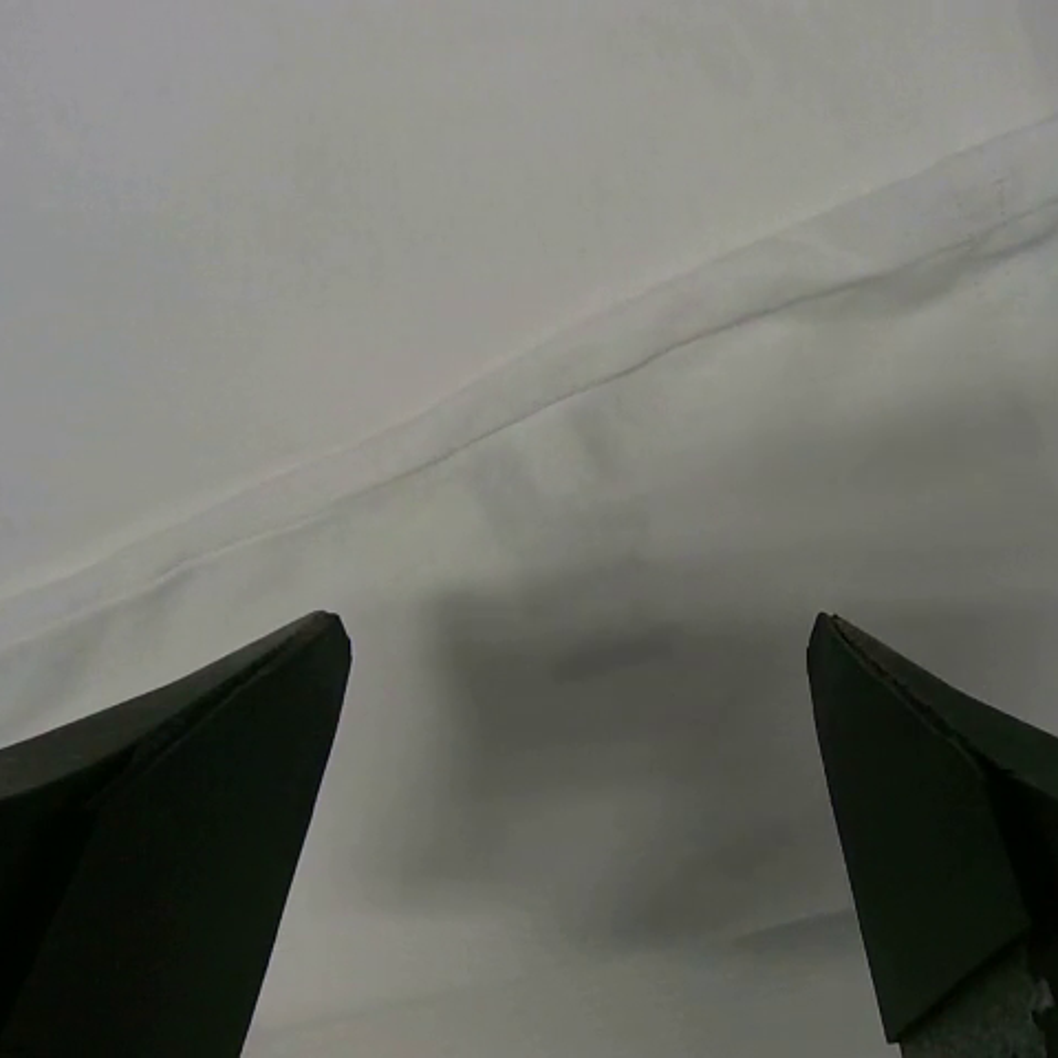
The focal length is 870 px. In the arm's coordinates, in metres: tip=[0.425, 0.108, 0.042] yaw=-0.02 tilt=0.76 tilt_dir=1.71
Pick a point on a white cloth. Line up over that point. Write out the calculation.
White cloth: at (893, 417)
Spot straight below the gripper: (603, 604)
Gap right in the picture ~ 0.056 m
Gap up in the picture ~ 0.038 m
Picture right, in the arm's axes = (cos(yaw), sin(yaw)) = (cos(-0.02), sin(-0.02)) = (1.000, -0.020)
Picture up, in the arm's axes = (-sin(yaw), cos(yaw)) = (0.020, 1.000)
Move = gap right * picture right + gap up * picture up = 0.056 * (1.000, -0.020) + 0.038 * (0.020, 1.000) = (0.057, 0.037) m
Goal = tip + move = (0.425, 0.108) + (0.057, 0.037) = (0.482, 0.145) m
Length of the move = sqrt(0.057**2 + 0.037**2) = 0.068 m
Lined up before moving (within 0.02 m)? 0.068 >= 0.02, so no
